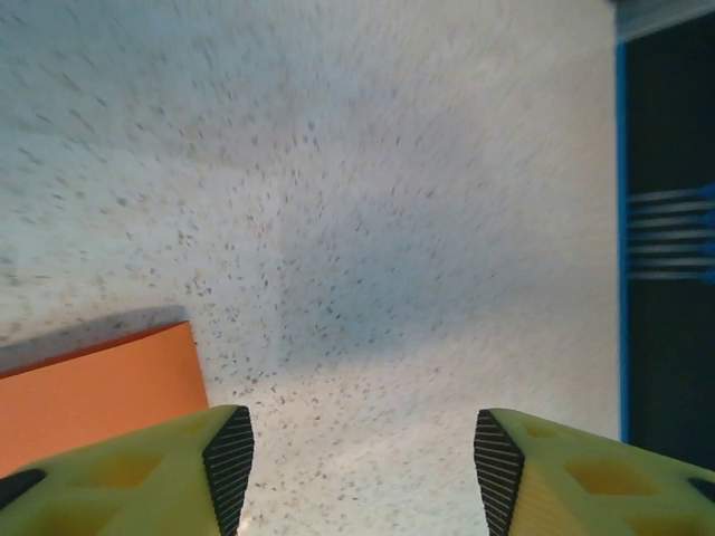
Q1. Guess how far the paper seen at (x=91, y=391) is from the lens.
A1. roughly 17.1 centimetres

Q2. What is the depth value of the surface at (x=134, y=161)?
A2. roughly 18.5 centimetres

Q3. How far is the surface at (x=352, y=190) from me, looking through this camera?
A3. roughly 26.7 centimetres

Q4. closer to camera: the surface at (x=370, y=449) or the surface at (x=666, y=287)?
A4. the surface at (x=370, y=449)

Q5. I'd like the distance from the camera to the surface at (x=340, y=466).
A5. roughly 25.9 centimetres

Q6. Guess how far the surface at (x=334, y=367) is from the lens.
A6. roughly 25.7 centimetres

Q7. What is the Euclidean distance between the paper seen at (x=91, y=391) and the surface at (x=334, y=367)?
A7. roughly 12.6 centimetres

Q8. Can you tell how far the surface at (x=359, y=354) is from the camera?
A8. roughly 27.0 centimetres

